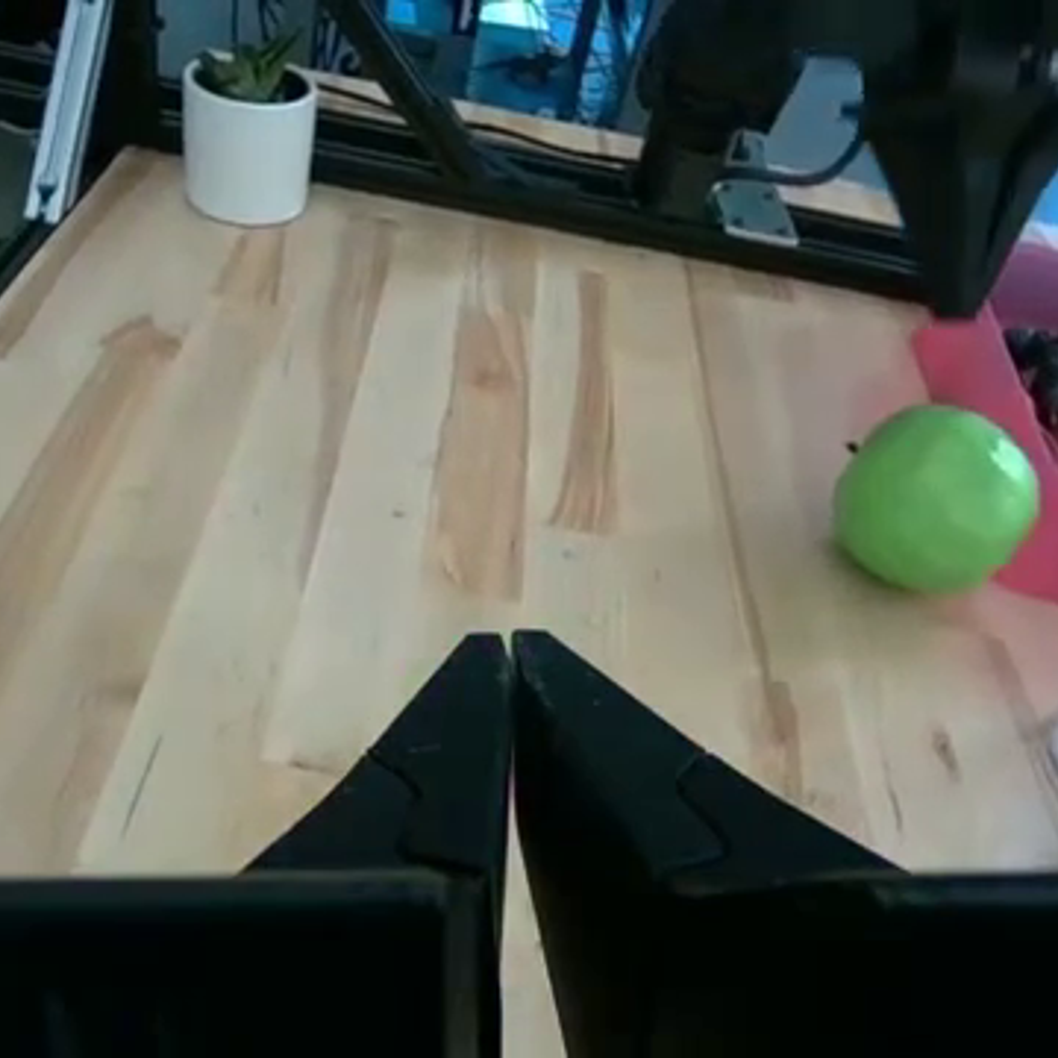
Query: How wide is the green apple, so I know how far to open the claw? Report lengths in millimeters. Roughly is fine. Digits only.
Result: 74
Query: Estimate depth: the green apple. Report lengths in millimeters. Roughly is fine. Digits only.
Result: 387
